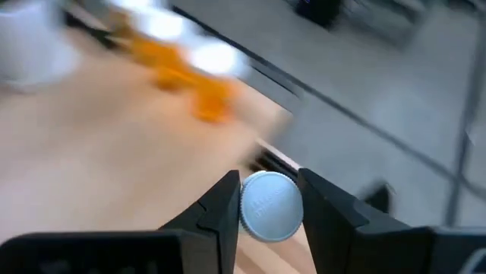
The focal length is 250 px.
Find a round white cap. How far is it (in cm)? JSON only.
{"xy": [270, 206], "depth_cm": 9.4}
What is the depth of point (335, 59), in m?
2.168
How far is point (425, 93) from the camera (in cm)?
206.2
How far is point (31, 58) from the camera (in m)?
0.369
